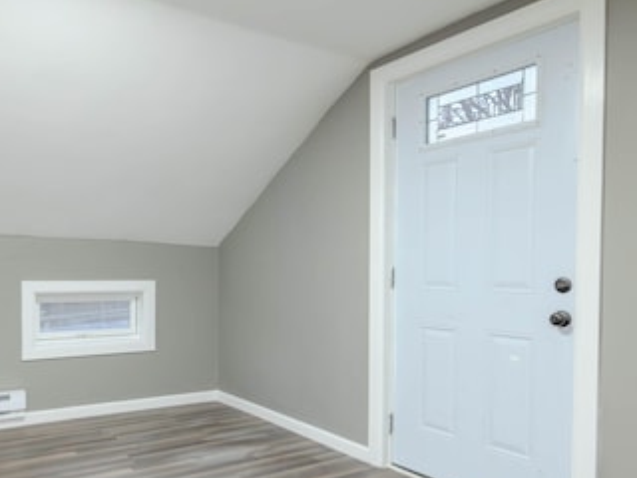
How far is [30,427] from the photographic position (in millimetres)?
3387

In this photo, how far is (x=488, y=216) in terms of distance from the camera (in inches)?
107

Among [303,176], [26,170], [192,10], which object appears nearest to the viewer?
[192,10]

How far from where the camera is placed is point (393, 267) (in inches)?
124

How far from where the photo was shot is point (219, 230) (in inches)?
170

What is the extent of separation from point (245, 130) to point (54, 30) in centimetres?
129

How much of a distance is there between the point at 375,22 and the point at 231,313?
2412 millimetres

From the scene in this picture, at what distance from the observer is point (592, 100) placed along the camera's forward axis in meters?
2.39

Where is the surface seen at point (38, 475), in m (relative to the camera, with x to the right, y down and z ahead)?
(-1.48, 1.25, 2.60)

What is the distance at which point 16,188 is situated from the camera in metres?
3.14

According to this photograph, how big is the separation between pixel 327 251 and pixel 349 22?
1.31m

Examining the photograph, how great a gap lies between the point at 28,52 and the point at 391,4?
1686 mm

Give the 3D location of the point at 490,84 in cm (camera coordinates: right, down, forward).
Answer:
(76, -69, 279)

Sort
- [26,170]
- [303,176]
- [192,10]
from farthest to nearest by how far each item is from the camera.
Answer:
[303,176], [26,170], [192,10]

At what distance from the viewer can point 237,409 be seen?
4161mm

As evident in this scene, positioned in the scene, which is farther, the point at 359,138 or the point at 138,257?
the point at 138,257

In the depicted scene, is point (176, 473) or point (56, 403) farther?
point (56, 403)

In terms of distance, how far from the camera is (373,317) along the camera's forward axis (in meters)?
3.16

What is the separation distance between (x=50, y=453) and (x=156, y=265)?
5.39 feet

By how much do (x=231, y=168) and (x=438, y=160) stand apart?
1.42 meters

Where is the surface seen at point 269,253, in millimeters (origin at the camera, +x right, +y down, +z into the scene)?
(-375, 117, 3971)

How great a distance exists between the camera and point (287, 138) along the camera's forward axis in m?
3.66

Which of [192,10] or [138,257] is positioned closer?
[192,10]
